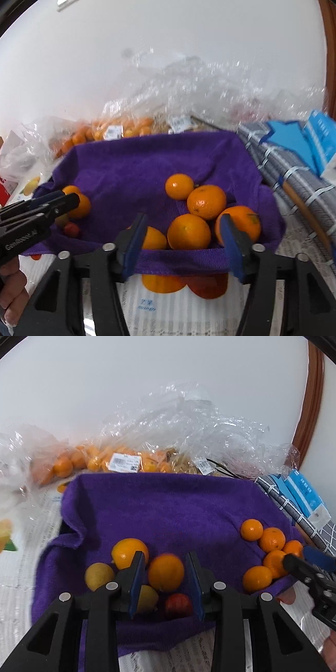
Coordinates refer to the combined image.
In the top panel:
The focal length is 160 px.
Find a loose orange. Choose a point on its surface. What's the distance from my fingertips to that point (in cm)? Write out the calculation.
Where the fingertips would meet: pixel (185, 219), depth ≈ 12.9 cm
Loose orange: pixel (189, 232), depth ≈ 13.2 cm
Forward = object depth - fingertip depth = 13.2 - 12.9 = 0.3 cm
Right of the fingertips ≈ 0.4 cm
Down from the fingertips ≈ 1.2 cm
Straight-line distance = √(forward² + right² + down²) = √(0.3² + 0.4² + 1.2²) = 1.3 cm
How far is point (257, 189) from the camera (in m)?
0.158
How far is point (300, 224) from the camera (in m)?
0.150
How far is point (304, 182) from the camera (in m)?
0.141
